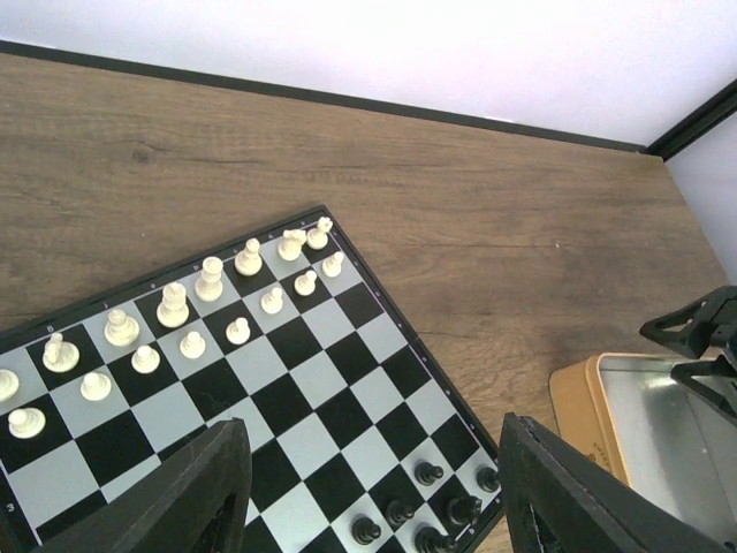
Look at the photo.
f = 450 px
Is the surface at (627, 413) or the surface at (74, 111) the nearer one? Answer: the surface at (74, 111)
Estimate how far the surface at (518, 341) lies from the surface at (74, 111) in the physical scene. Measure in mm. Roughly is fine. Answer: approx. 436 mm
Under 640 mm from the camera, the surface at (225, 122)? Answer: yes
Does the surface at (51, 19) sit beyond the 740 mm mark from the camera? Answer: no
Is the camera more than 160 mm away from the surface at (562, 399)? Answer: yes
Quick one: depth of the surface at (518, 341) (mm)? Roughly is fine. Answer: approx. 431 mm
